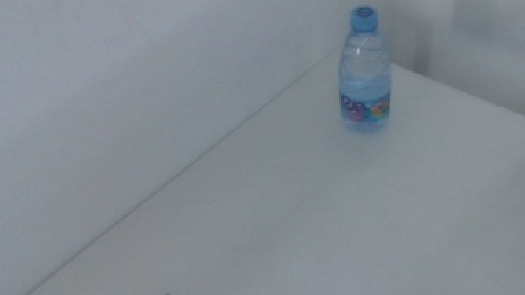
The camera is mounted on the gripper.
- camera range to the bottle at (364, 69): 73.1 cm
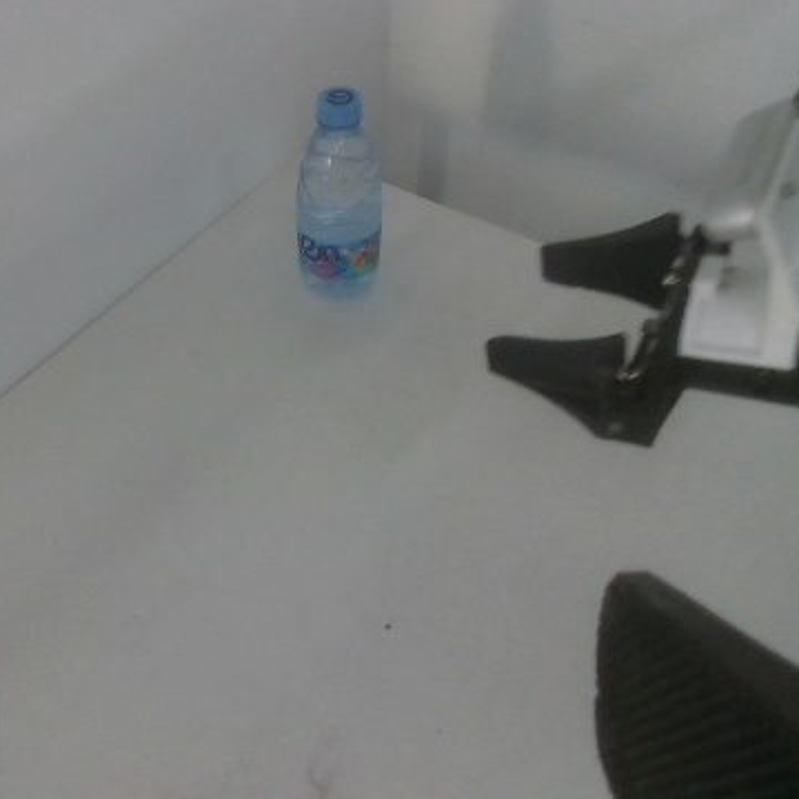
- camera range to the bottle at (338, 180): 71.7 cm
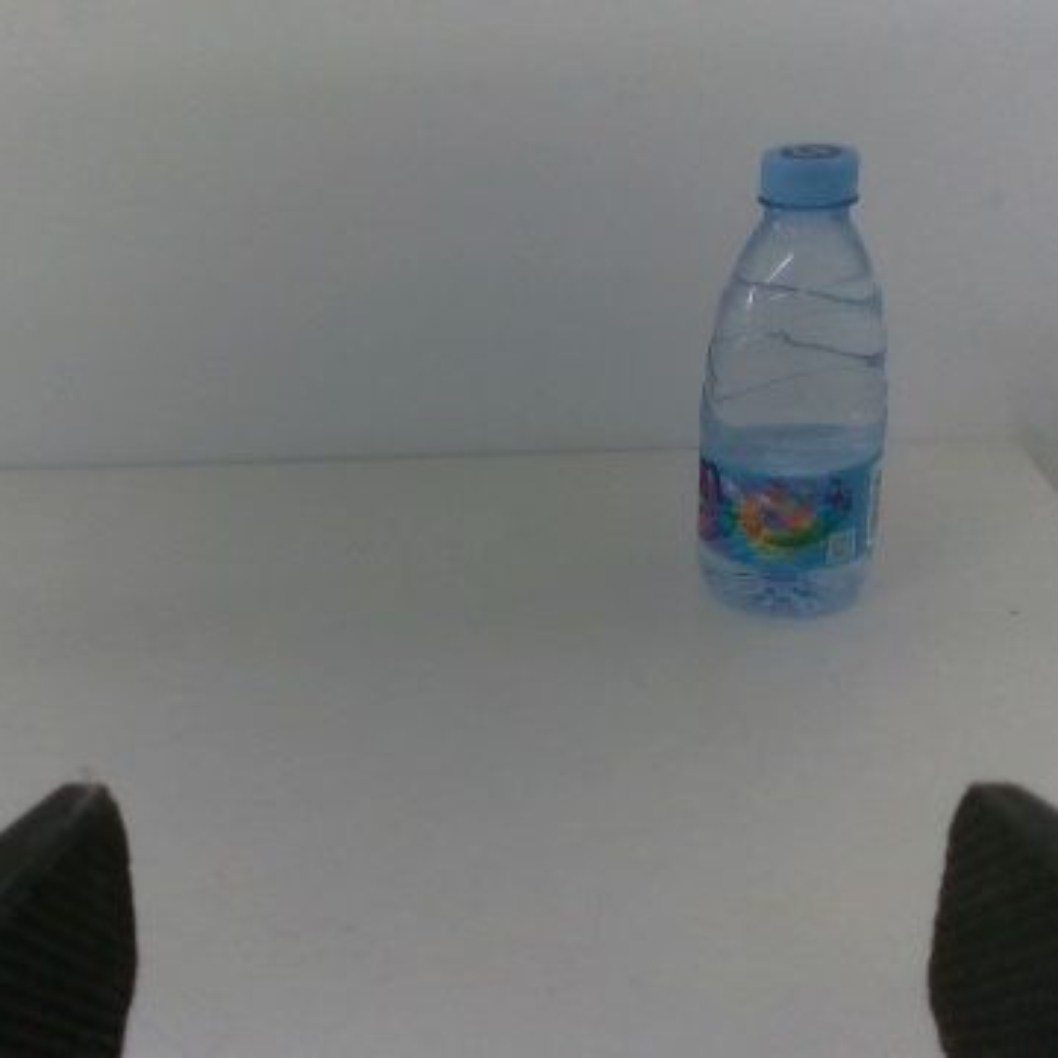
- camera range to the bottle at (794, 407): 45.7 cm
